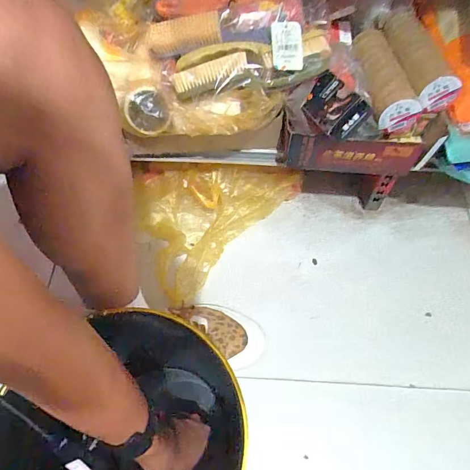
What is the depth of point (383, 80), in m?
0.52
